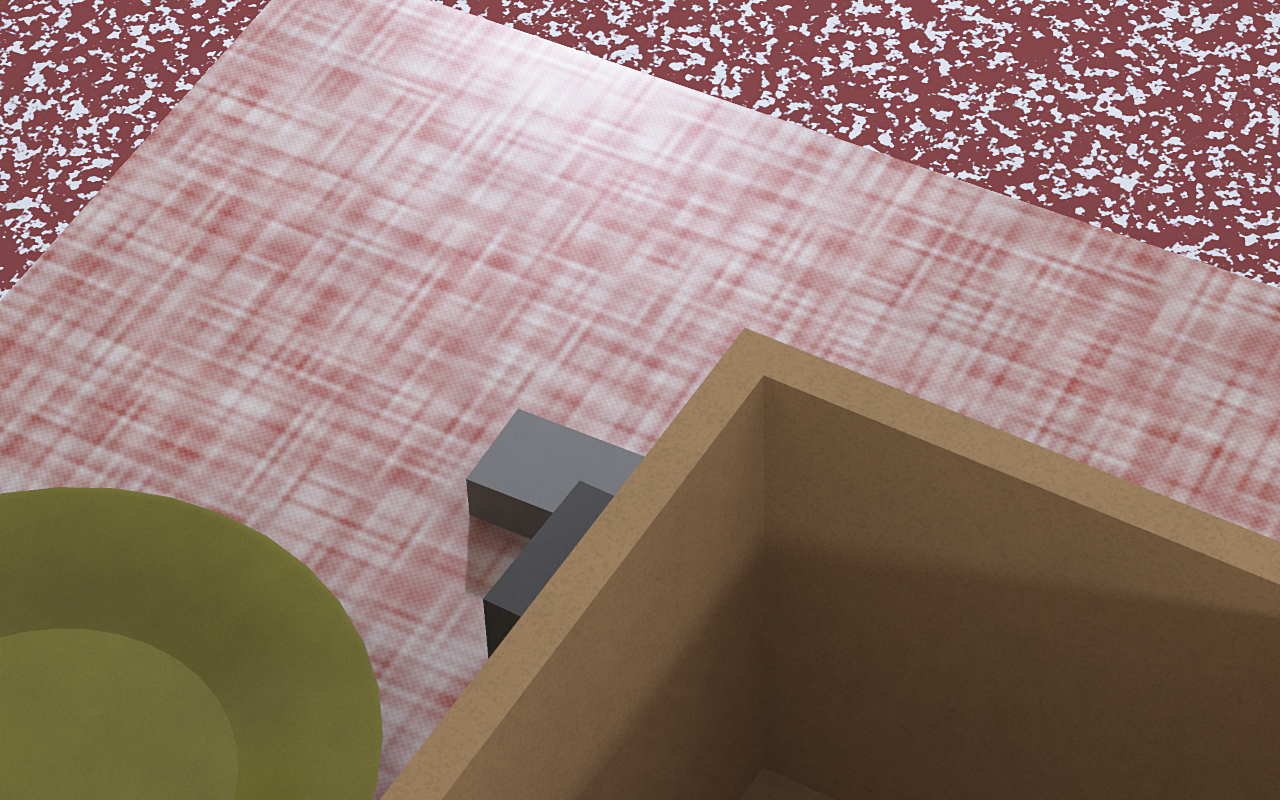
depth reading for point (71, 659):
105.2 cm.
point (482, 389) depth (from camera):
112.9 cm.
farther from camera (point (1001, 778) vs point (1201, 181)):
Point (1201, 181).
lens-to-point (942, 501) distance:
89.3 cm.
depth to point (1140, 129):
238.5 cm.
camera-to-point (821, 613) distance:
95.4 cm.
